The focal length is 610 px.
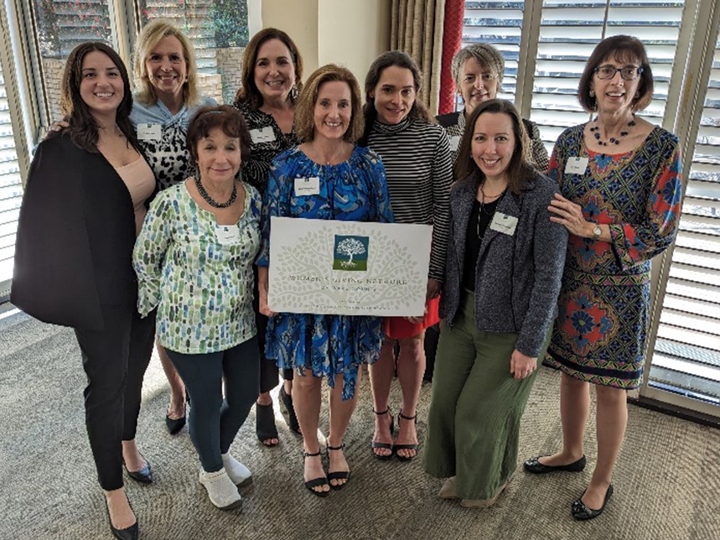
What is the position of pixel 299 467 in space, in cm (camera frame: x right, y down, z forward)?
(-26, 85, 262)

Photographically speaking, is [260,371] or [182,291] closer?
[182,291]

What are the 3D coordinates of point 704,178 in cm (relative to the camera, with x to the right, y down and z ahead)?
(153, -41, 273)

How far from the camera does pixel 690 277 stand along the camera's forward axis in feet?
9.33

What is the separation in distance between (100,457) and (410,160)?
1539 millimetres

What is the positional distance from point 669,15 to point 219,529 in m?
2.87

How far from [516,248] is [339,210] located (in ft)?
1.99

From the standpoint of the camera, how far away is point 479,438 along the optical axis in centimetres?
218

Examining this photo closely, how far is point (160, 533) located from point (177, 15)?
339 centimetres

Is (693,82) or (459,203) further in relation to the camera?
(693,82)

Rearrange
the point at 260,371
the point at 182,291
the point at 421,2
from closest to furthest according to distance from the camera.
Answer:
1. the point at 182,291
2. the point at 260,371
3. the point at 421,2

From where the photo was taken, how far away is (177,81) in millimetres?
2308

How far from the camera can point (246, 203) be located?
6.83ft

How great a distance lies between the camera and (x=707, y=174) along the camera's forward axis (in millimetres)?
2722

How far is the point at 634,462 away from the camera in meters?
2.67

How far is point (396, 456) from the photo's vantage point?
2.69m

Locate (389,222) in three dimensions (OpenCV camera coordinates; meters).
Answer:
(0.10, -0.17, 2.15)

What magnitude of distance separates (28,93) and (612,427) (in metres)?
4.07

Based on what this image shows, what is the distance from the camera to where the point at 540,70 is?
3.12 m

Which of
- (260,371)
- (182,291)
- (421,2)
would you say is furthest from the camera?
(421,2)

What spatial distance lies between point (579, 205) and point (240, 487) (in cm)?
171

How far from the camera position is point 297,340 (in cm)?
221
